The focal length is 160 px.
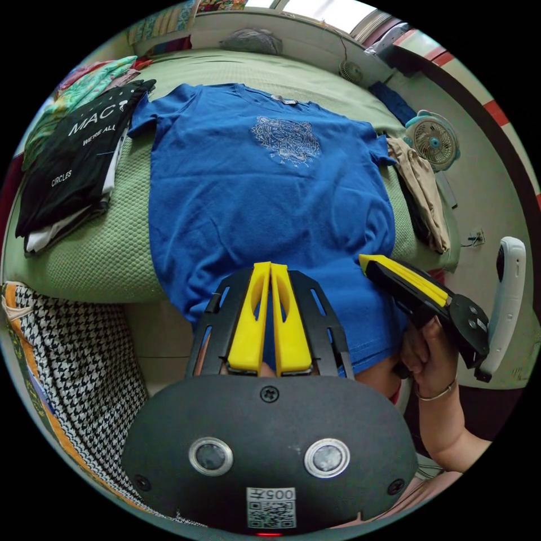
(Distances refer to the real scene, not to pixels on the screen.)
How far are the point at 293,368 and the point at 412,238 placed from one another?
483 mm

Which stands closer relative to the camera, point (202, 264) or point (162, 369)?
point (202, 264)

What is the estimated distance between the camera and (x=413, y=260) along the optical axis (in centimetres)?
35.8

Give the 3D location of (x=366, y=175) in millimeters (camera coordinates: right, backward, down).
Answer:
(221, -295, -235)

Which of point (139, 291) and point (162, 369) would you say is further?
point (162, 369)

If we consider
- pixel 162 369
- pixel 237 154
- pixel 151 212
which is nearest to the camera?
pixel 151 212

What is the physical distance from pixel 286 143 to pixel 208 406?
361 mm

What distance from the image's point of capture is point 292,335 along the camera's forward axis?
0.075 metres

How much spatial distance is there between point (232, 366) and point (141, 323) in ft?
2.677

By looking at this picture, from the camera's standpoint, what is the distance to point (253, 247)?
0.221 meters

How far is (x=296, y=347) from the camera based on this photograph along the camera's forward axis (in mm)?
69

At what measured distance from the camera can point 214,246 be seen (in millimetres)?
209

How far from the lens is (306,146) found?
25.8 cm

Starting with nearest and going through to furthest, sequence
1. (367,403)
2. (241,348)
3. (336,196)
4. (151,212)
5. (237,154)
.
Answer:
1. (367,403)
2. (241,348)
3. (151,212)
4. (237,154)
5. (336,196)

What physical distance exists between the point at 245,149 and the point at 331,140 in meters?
0.218

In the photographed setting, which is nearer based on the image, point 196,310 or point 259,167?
point 196,310

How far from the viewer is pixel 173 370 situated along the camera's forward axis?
0.596 metres

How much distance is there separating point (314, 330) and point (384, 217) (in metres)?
0.339

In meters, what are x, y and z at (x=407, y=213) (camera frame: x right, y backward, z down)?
(0.366, -0.323, -0.166)

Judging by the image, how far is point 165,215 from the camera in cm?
18.8

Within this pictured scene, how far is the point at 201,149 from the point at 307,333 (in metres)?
0.300

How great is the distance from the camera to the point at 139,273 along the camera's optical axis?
7.34 inches

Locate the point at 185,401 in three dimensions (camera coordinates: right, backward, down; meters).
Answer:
(-0.032, -0.041, 0.046)
